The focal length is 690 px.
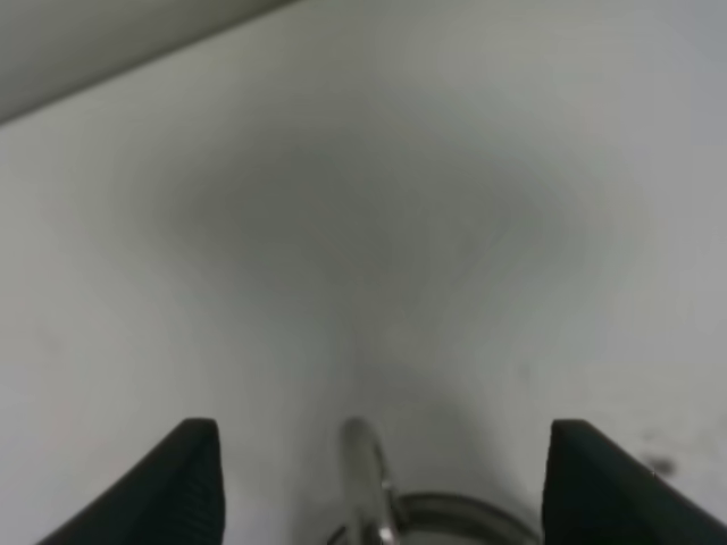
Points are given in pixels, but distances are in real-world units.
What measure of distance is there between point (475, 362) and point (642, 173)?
0.094 m

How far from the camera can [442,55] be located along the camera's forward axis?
0.272m

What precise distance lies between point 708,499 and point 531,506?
0.196 ft

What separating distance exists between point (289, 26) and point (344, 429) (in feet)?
0.532

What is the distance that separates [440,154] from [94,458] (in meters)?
0.177

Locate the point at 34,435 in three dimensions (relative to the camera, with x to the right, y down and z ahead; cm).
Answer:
(-13.1, 6.2, 27.1)

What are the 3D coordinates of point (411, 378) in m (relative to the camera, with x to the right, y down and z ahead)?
(0.016, 0.038, 0.258)

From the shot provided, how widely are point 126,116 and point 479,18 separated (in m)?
0.148

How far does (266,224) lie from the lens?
27.2 cm

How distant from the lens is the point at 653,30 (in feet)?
0.868

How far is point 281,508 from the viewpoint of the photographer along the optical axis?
25.7 centimetres

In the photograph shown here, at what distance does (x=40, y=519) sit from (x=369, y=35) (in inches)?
8.96

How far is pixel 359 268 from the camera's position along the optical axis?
0.265 meters

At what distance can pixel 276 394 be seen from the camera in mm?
263

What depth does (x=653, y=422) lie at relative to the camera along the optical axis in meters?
0.245

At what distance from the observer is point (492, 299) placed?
25.8 centimetres

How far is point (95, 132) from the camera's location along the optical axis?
0.934 ft

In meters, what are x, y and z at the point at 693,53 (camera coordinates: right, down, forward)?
(0.122, -0.084, 0.262)
